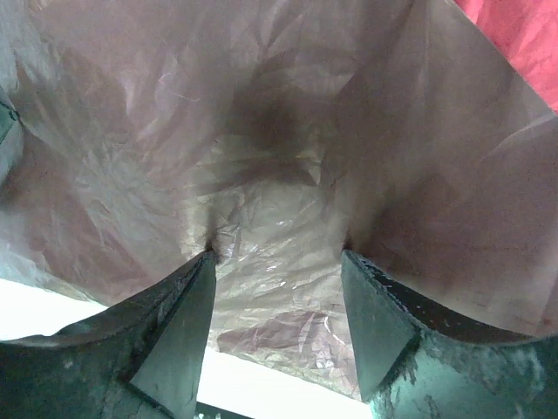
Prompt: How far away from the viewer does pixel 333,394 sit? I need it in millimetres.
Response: 187 mm

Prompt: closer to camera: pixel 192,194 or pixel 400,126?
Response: pixel 400,126

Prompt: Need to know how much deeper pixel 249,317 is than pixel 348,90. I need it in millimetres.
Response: 56 mm

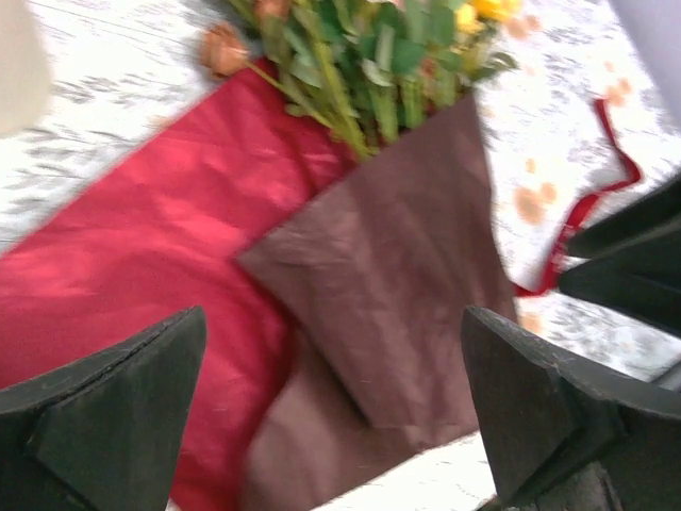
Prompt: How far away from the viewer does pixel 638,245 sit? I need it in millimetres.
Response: 238 mm

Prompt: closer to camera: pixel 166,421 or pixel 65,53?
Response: pixel 166,421

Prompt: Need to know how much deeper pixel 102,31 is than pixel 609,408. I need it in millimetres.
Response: 321 mm

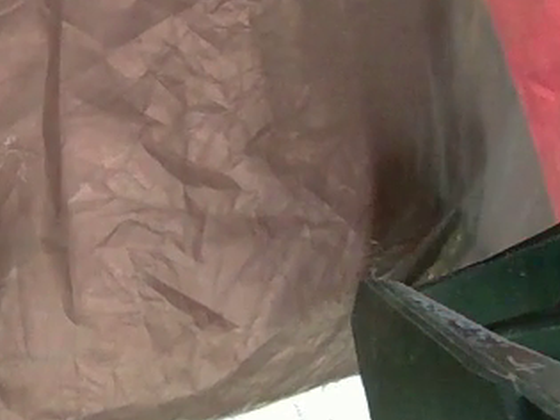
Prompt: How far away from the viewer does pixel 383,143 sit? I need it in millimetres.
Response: 274 mm

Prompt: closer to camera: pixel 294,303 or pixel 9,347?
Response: pixel 9,347

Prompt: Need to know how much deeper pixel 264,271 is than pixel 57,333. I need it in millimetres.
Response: 37 mm

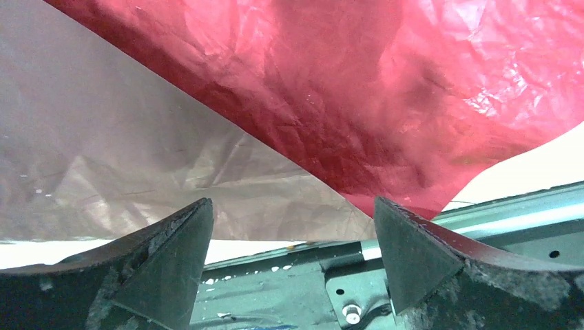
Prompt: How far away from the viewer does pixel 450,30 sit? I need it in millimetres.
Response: 150 mm

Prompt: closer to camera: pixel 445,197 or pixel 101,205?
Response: pixel 445,197

